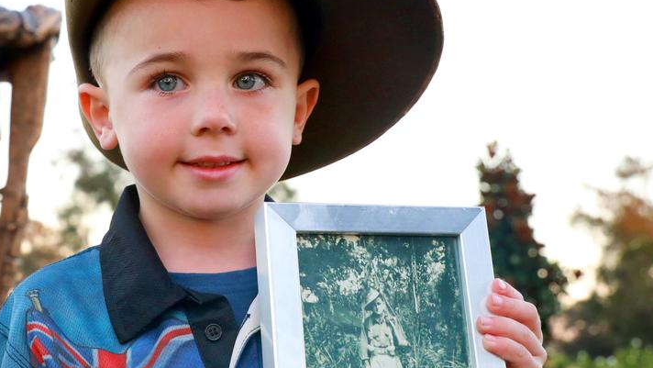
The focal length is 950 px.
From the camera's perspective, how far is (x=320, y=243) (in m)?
1.60

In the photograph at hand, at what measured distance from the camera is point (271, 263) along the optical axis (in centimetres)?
153

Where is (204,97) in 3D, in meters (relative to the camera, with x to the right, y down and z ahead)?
(-0.22, -0.16, 1.70)

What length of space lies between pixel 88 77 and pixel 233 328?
75cm

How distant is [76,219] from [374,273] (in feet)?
118

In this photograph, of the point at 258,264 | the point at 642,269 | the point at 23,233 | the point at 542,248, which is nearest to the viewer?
the point at 258,264

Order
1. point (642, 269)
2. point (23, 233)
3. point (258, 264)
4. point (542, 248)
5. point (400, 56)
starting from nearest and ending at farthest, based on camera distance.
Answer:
point (258, 264)
point (400, 56)
point (23, 233)
point (542, 248)
point (642, 269)

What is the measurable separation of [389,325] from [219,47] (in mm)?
584

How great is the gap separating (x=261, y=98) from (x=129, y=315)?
47cm

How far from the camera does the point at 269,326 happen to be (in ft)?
4.99

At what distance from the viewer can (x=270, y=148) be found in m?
1.78

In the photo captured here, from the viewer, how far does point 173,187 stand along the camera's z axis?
1.76 m

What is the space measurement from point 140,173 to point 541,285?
16.4 feet

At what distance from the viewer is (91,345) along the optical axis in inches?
68.1

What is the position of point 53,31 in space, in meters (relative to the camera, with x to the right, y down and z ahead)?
(-1.35, -0.75, 4.56)

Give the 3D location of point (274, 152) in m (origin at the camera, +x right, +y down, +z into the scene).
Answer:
(-0.10, -0.06, 1.80)

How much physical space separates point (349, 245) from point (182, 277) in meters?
0.41

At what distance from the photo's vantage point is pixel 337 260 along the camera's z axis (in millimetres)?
1604

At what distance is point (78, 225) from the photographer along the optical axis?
3617 cm

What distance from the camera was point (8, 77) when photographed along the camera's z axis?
4.72 m

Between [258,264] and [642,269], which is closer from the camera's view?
[258,264]

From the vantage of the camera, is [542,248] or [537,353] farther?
[542,248]
